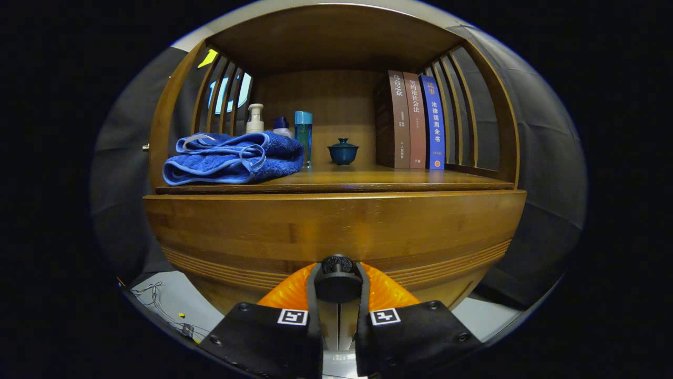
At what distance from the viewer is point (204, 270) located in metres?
0.130

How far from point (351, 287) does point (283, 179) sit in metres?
0.144

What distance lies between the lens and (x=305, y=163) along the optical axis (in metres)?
0.358

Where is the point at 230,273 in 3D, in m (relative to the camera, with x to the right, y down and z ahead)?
(-0.112, 0.090, 0.131)

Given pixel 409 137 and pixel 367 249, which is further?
pixel 409 137

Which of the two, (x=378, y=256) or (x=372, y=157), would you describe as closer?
(x=378, y=256)

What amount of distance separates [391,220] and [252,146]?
0.154 metres

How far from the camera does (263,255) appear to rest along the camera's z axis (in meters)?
0.129

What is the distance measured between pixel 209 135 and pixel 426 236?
333mm

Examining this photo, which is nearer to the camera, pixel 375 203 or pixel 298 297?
pixel 298 297

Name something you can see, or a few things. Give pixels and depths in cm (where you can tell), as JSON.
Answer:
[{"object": "pump bottle", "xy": [255, 119], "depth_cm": 32.0}, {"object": "small lidded teal cup", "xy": [342, 151], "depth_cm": 36.2}, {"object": "blue-capped bottle", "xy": [303, 138], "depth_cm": 33.5}, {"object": "folded blue towel", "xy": [234, 158], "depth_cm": 15.2}, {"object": "countertop", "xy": [368, 180]}, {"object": "round dark knob", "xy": [338, 277], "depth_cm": 10.2}]

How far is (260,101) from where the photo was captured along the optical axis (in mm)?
414

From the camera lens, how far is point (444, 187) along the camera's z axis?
0.144 m

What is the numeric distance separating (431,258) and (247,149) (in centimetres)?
22.2

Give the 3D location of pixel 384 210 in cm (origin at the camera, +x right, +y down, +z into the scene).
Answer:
(3.3, 1.2, 12.6)

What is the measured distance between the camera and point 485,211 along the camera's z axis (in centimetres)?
13.2

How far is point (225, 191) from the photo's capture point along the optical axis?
14.1 cm

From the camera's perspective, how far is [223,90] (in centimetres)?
25.8
